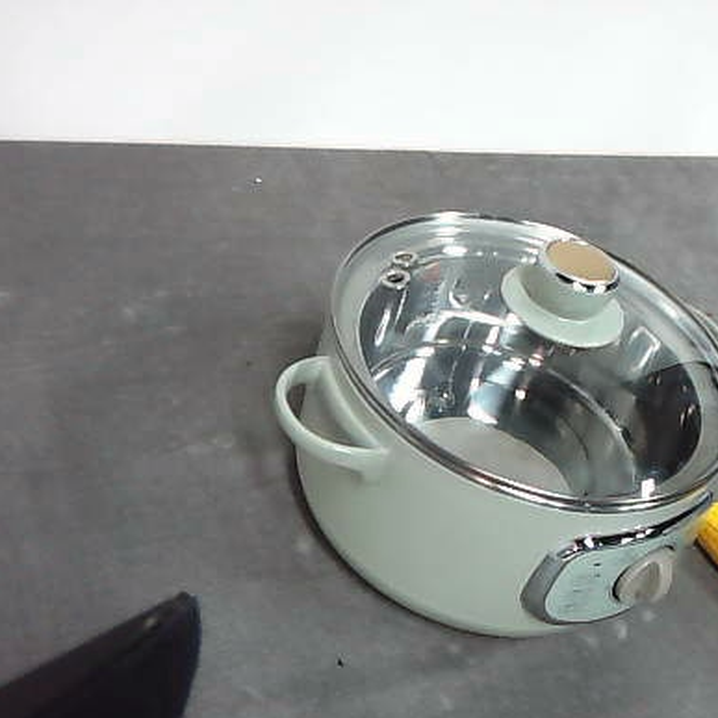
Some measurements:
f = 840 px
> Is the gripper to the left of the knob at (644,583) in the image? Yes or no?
yes
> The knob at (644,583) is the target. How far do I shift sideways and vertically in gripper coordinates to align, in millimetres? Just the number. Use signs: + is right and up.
[85, -149]
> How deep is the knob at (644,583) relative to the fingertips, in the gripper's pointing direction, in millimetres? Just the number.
272
